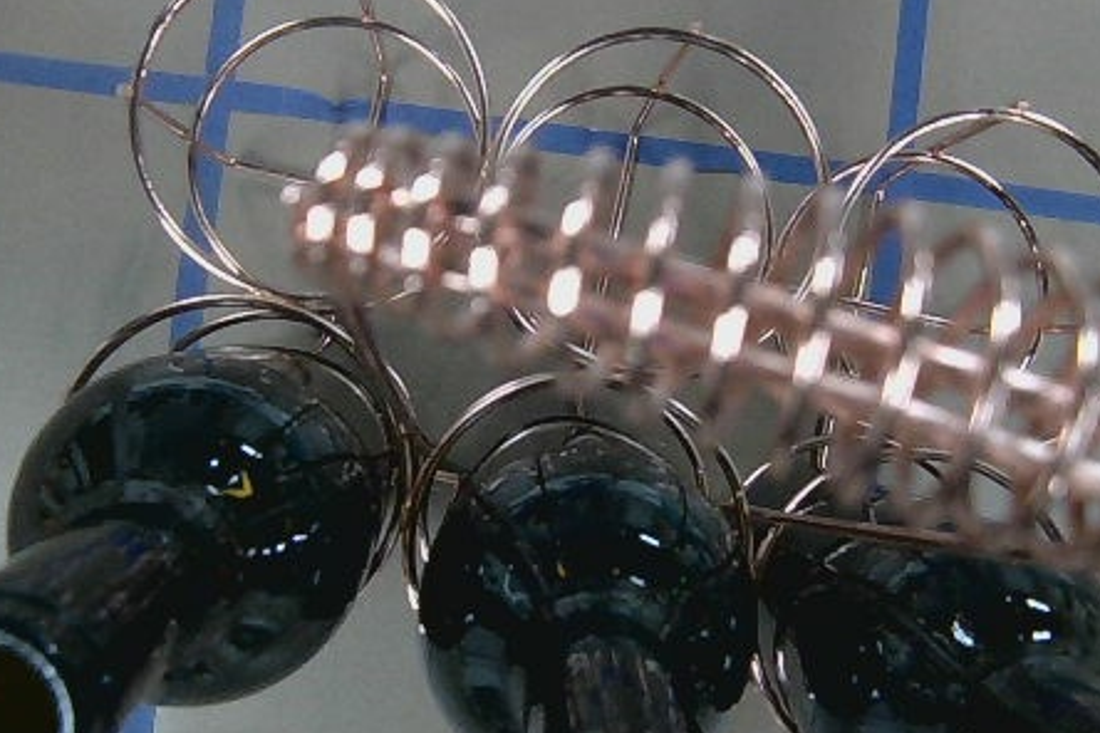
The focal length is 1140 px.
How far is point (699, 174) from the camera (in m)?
0.40
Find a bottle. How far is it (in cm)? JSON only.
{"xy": [199, 503], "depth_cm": 20.3}
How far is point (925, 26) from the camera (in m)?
0.40
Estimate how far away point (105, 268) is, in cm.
38.2
